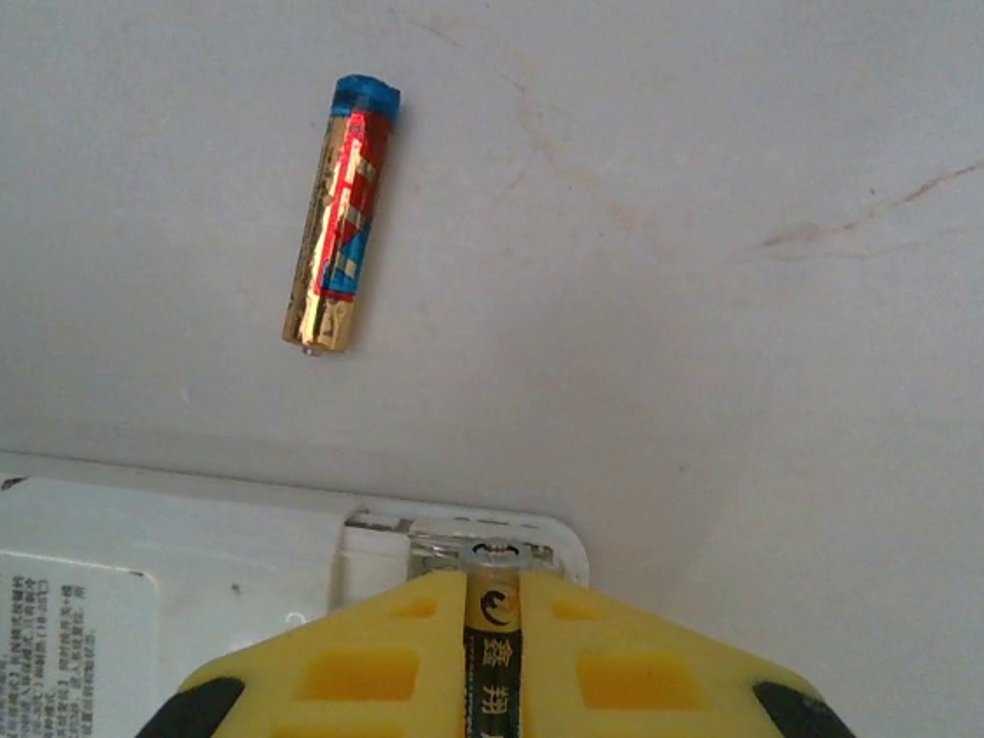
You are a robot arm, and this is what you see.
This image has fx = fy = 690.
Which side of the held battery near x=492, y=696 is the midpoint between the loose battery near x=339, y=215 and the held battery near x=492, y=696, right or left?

left

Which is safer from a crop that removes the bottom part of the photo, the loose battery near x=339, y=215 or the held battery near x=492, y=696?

the loose battery

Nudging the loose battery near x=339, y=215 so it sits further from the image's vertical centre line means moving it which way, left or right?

left

